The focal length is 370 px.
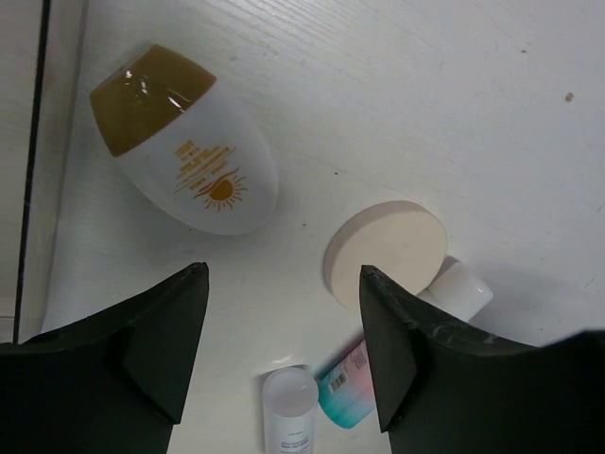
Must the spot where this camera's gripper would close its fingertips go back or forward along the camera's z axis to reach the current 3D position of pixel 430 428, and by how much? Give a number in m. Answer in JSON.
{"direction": "back", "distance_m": 0.077}

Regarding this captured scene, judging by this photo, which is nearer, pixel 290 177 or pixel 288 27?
pixel 288 27

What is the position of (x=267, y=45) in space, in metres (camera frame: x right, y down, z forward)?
(-0.013, -0.084, 0.168)

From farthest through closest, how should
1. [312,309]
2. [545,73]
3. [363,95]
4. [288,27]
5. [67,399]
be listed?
1. [312,309]
2. [545,73]
3. [363,95]
4. [288,27]
5. [67,399]

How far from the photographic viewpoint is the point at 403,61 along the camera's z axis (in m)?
0.190

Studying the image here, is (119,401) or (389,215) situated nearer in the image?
(119,401)

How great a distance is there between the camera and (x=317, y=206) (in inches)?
8.86

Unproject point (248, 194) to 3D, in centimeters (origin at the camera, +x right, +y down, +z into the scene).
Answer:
(-2.3, -1.8, 18.4)

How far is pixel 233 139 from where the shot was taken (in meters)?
0.165

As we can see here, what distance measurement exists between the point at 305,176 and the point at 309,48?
0.218 ft

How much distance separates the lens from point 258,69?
173mm

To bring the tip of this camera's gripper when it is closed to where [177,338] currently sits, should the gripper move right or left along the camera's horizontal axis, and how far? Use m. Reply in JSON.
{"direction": "left", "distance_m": 0.030}

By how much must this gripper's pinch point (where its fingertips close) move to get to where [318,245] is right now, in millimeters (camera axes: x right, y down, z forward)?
(20, -7, 93)

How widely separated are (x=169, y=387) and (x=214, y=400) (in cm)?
22.0

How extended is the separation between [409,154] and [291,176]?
0.074 metres

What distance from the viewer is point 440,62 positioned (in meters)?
0.196

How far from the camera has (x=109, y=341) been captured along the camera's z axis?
7.3 centimetres

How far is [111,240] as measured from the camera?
0.656ft

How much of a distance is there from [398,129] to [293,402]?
0.689 feet

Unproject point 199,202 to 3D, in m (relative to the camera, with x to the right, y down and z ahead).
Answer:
(-0.046, -0.013, 0.177)

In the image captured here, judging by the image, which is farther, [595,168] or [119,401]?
[595,168]

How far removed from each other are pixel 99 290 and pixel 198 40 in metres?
0.149

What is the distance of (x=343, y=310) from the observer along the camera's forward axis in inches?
11.23

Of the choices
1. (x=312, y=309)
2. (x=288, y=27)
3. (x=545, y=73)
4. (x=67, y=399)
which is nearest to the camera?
(x=67, y=399)

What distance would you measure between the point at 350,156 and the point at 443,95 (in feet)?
0.204

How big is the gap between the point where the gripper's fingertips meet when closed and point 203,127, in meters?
0.070

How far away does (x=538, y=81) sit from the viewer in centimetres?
22.0
